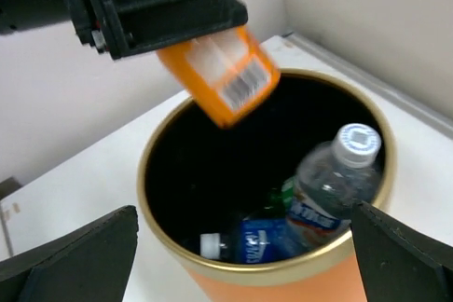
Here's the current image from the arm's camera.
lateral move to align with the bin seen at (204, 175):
2 inches left
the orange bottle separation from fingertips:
4 inches
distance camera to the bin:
17 inches
